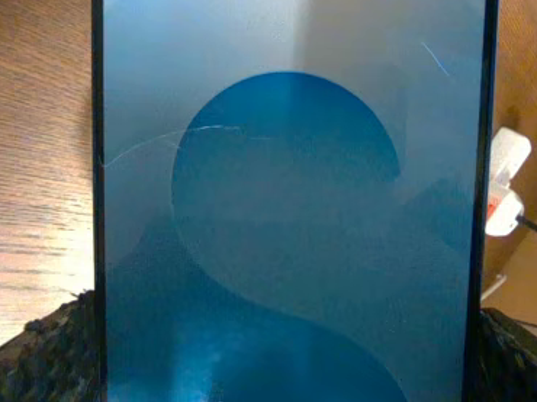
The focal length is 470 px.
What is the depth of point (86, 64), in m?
0.19
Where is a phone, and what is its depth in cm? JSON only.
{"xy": [295, 34], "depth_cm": 8.9}
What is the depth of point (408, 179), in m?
0.09
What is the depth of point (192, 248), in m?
0.10
